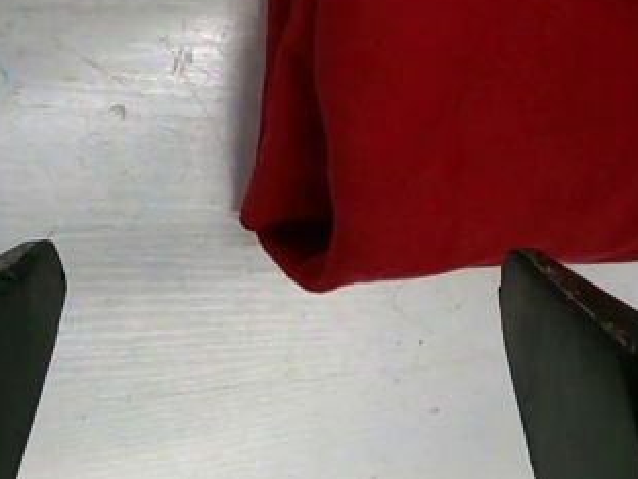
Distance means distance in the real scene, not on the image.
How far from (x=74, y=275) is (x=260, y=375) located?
0.08 meters

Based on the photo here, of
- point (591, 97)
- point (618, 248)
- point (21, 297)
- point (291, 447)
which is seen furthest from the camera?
point (291, 447)

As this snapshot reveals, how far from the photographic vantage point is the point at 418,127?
0.625 ft

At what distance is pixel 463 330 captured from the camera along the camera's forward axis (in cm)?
29.3

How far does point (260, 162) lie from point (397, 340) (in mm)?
100

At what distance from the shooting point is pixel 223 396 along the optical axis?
0.27 metres

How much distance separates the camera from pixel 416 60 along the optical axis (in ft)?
0.61

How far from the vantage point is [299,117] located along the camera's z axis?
20.2 cm

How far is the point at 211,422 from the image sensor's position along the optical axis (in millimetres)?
270

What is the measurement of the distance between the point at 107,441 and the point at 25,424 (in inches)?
4.85

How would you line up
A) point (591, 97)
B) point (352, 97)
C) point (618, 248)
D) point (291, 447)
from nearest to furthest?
1. point (352, 97)
2. point (591, 97)
3. point (618, 248)
4. point (291, 447)

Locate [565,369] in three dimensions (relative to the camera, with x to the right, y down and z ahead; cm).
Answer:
(3.5, 1.8, 11.6)

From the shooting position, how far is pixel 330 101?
0.18 m

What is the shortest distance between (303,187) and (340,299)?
59 millimetres

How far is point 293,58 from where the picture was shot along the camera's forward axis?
0.19m

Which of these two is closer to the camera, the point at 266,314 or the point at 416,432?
the point at 266,314

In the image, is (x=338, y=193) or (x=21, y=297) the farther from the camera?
(x=338, y=193)

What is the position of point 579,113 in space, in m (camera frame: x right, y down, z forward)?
(0.069, -0.033, 0.212)

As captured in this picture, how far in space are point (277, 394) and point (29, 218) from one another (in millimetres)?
108

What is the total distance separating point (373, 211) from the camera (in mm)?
192

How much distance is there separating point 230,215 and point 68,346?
5.9 cm

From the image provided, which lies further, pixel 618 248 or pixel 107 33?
pixel 618 248

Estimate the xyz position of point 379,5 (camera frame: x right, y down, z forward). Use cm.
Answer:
(1.4, -5.3, 17.7)
